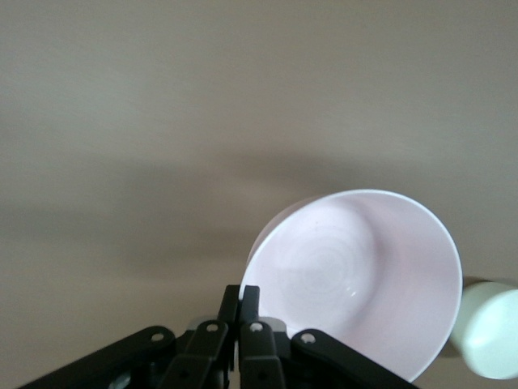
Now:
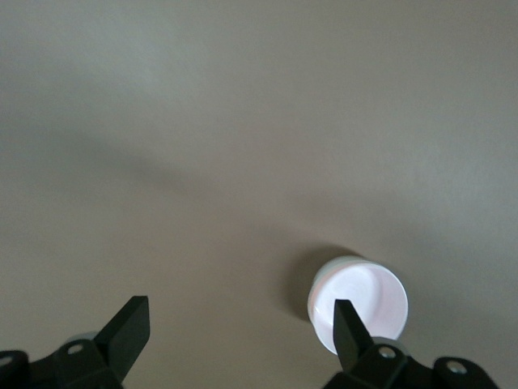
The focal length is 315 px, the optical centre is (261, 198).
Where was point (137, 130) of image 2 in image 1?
[248, 237]
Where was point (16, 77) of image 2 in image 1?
[87, 223]
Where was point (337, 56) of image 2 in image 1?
[438, 99]
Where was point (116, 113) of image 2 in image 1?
[220, 227]
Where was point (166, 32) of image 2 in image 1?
[257, 120]
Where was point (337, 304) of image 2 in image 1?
on the gripper
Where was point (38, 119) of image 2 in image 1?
[126, 262]
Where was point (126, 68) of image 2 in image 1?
[220, 173]
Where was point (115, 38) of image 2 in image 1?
[199, 143]
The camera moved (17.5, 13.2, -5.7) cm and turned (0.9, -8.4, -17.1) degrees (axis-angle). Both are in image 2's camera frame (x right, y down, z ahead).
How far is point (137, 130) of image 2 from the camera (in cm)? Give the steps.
In image 1: (248, 237)
Lens distortion: small
With the camera's turn undone = (248, 237) rotated by (-0.9, 8.4, 17.1) degrees = (282, 243)
Shift in x = 282 - 137 = 145 px
Pixels from centre = 282 - 261 = 21 px
Depth = (focal length * move right - pixels from centre * move ahead) / shift = (315 * 17.5 - 21 * (-5.7)) / 145 = (5512.5 - (-119.7)) / 145 = 5632.2 / 145 = 38.8 cm
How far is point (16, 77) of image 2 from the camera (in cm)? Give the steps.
In image 1: (87, 223)
Lens distortion: small
With the camera's turn undone = (87, 223) rotated by (-0.9, 8.4, 17.1) degrees = (142, 184)
Shift in x = 142 - 16 = 126 px
Pixels from centre = 142 - 261 = -119 px
Depth = (focal length * move right - pixels from centre * move ahead) / shift = (315 * 17.5 - (-119) * (-5.7)) / 126 = (5512.5 - 678.3) / 126 = 4834.2 / 126 = 38.4 cm
